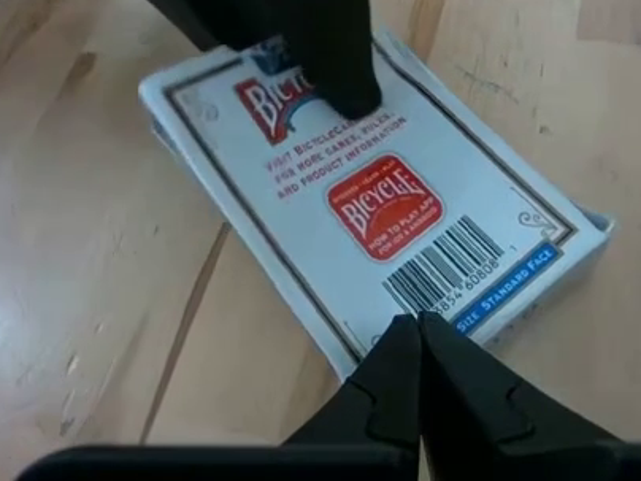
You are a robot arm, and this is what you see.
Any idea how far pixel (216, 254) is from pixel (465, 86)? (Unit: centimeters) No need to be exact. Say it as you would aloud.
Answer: seven centimetres
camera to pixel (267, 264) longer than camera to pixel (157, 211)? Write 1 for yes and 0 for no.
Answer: 0
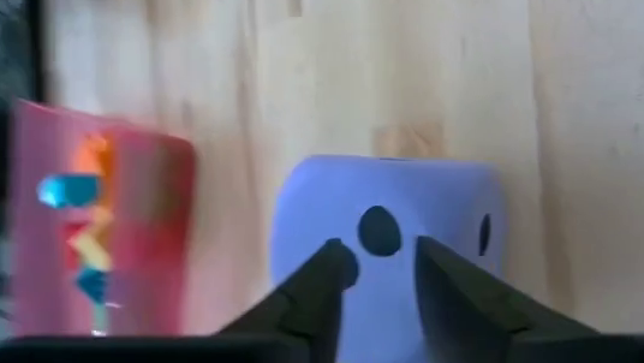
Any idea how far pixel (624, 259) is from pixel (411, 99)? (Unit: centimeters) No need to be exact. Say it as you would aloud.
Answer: twelve centimetres
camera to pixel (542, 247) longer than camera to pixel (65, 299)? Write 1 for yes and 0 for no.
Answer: 0
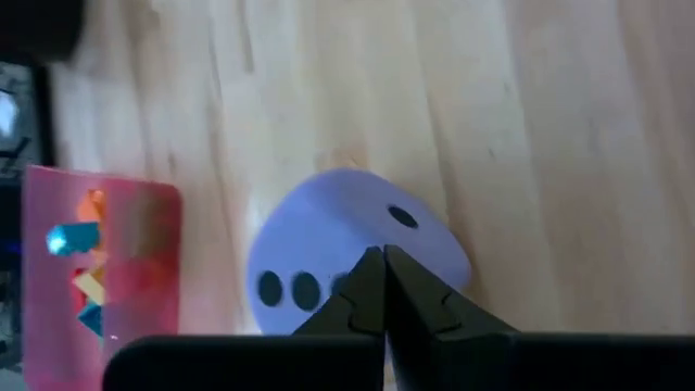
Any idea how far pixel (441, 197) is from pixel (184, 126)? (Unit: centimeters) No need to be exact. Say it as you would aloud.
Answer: twenty-five centimetres
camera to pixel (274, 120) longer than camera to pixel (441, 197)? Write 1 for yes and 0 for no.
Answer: 1
